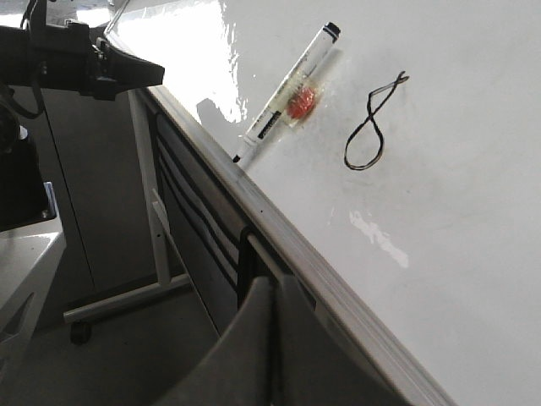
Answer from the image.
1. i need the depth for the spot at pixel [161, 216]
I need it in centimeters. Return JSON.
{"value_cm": 105.1}
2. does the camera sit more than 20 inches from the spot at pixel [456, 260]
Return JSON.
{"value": false}
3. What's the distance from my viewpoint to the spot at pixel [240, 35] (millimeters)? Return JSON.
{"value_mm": 477}
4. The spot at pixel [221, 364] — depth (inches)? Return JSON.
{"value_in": 2.8}
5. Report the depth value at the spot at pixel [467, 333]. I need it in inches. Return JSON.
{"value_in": 8.1}
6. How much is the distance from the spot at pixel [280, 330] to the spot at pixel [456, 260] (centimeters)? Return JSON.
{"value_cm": 16.7}
